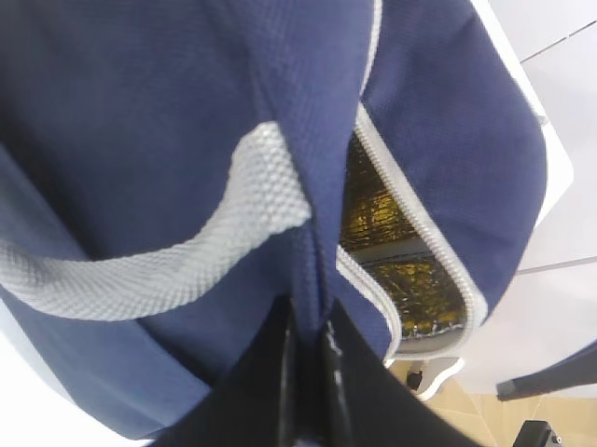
Question: How much distance separates the camera from the grey handle at (187, 270)? In mm, please. Tell me briefly.
Answer: 99 mm from the camera.

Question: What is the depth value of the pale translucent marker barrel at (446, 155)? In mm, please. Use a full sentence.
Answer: I don't see any pale translucent marker barrel in this image.

Question: Tell me how far into the scene the point at (270, 40) sits, measured from the camera. In mm, please. Tell me briefly.
Answer: The depth is 83 mm.

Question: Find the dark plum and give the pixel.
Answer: There isn't a dark plum in this view.

Question: Estimate the distance between the camera and the point at (418, 428). In mm, please. Tell me briefly.
Answer: It's roughly 64 mm from the lens.

